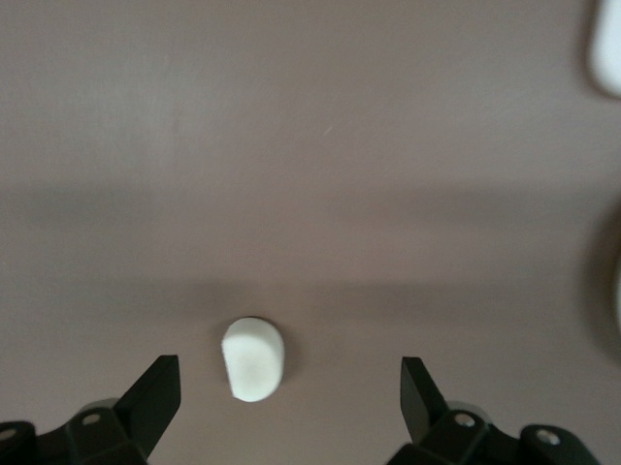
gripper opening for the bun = 4.9cm
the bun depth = 30.0cm
